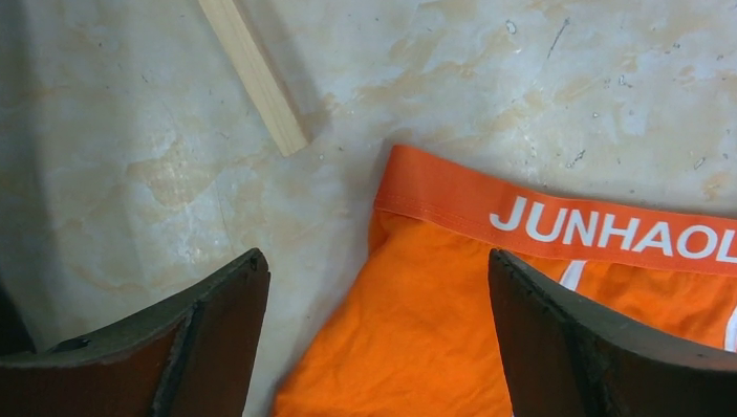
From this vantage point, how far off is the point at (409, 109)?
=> 20.5 cm
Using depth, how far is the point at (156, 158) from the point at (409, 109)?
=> 11.7 cm
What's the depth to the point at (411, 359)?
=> 22.6 cm
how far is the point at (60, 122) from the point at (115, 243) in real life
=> 6.0 cm
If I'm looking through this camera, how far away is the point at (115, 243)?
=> 21.7 cm
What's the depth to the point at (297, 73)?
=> 20.0 cm
